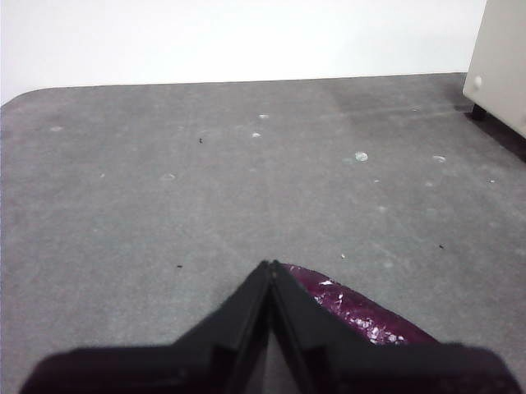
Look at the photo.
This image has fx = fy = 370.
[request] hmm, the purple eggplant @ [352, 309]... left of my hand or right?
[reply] Right
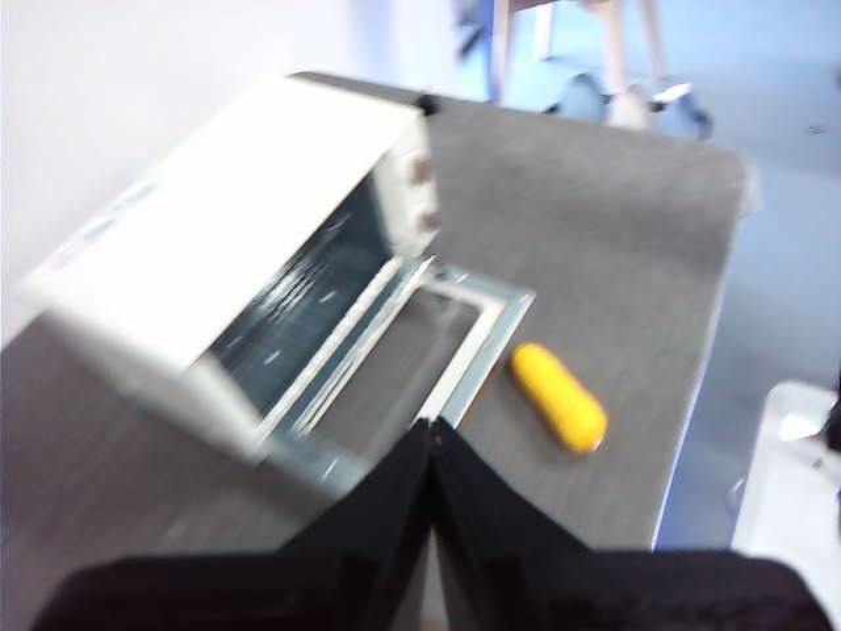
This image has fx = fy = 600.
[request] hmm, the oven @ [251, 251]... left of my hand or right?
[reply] Left
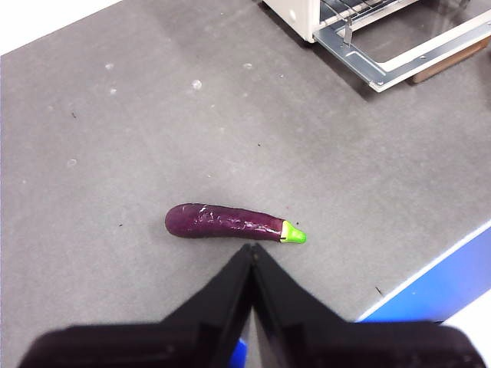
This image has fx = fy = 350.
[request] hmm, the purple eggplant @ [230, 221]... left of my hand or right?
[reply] Left
